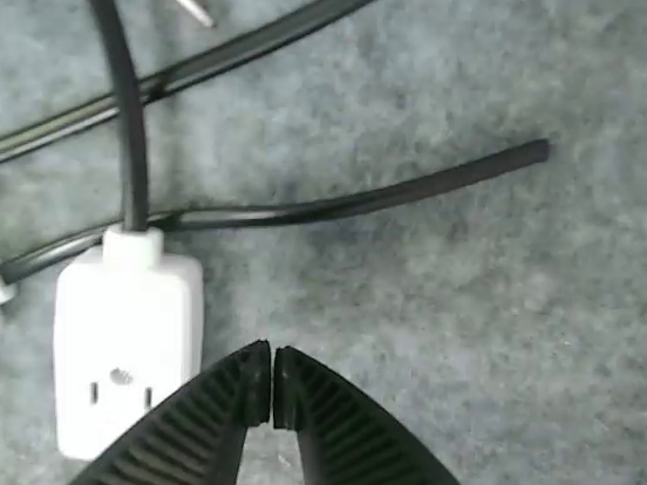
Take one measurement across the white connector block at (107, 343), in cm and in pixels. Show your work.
Actual span ~ 3.3 cm
Edges: (55, 342), (201, 347)
Span in pixels = sqrt((201 - 55)**2 + (347 - 342)**2) = 146 px
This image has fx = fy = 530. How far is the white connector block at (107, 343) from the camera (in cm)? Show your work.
Distance from the camera = focal length * actual span / span in pixels = 530 * 3.3 / 146 = 12.0 cm
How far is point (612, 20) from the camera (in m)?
0.117
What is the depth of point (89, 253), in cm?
12.8
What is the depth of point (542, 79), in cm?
12.1
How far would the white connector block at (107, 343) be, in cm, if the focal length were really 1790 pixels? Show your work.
Distance from the camera = focal length * actual span / span in pixels = 1790 * 3.3 / 146 = 40.5 cm
